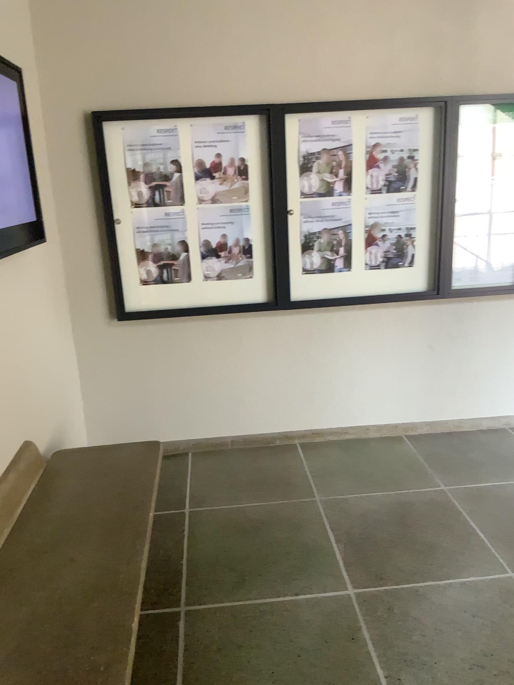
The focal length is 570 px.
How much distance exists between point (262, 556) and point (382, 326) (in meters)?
1.61

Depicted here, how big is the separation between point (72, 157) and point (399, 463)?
8.16ft

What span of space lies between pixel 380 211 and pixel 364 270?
0.35m

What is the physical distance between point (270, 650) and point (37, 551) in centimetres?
88

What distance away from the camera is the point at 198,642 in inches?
81.5

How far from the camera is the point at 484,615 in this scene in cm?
214

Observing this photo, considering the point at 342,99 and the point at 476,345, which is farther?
the point at 476,345

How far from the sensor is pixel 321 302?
3.41 metres

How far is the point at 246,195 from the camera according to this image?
10.5ft

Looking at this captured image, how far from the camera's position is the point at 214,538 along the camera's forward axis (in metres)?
2.66

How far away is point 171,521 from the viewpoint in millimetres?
2789

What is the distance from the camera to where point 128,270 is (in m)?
3.26

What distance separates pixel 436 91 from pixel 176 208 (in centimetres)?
157

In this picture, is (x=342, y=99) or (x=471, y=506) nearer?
(x=471, y=506)

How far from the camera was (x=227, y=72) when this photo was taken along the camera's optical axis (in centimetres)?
303

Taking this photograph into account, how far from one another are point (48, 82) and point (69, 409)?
171 centimetres

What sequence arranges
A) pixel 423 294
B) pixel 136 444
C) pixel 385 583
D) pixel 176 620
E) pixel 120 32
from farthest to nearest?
1. pixel 423 294
2. pixel 120 32
3. pixel 136 444
4. pixel 385 583
5. pixel 176 620

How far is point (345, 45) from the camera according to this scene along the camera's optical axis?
305cm

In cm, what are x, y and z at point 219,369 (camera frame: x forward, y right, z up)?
(347, -22, -21)

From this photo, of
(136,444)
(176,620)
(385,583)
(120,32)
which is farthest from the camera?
(120,32)

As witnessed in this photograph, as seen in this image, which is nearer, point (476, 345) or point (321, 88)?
point (321, 88)

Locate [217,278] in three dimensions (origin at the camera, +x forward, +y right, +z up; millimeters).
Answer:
(3322, -227, 330)

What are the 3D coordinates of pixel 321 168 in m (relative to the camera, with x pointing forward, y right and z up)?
(3.20, 0.37, 0.93)
